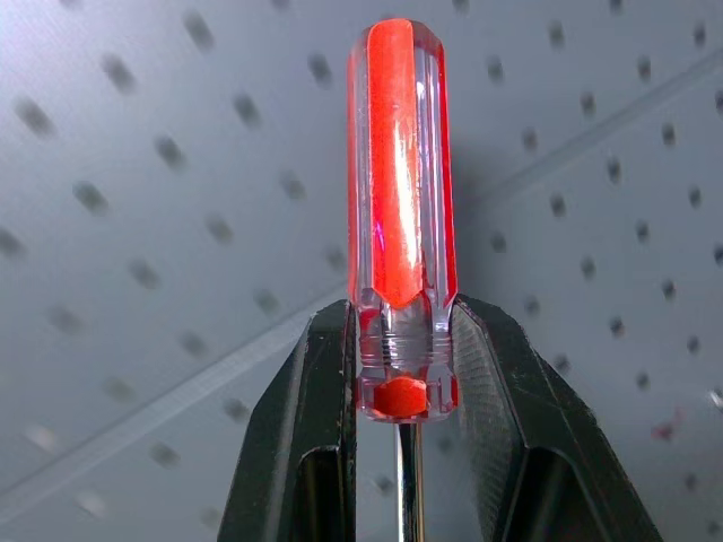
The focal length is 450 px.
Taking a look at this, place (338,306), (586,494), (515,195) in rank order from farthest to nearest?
(515,195), (338,306), (586,494)

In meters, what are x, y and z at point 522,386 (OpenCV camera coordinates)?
(0.025, 0.017, 0.067)

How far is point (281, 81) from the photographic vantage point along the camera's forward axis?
0.515ft

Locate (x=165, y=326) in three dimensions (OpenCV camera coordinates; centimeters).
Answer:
(-7.0, 1.9, 15.9)

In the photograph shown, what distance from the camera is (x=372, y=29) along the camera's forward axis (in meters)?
0.102

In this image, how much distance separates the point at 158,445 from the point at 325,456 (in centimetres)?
13.2

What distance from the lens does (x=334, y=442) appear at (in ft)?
0.199

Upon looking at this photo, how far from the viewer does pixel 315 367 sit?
72 mm

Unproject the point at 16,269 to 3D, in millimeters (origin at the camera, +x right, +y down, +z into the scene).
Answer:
(-115, -2, 147)

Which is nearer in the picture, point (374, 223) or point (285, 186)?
point (374, 223)

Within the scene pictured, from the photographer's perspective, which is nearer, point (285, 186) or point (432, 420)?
point (432, 420)

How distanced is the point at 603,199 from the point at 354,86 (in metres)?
0.142

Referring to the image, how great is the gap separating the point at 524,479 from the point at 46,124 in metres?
0.169

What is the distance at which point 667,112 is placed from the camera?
0.645 ft

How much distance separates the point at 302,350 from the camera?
78 millimetres

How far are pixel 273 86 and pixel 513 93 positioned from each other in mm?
95

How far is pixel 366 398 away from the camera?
9.6cm

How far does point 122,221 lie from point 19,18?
69 millimetres

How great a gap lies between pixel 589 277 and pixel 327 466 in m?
0.175

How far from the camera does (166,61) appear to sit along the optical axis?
149 millimetres

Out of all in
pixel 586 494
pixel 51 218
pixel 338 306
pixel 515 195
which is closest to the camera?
pixel 586 494

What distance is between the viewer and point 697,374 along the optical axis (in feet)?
0.711
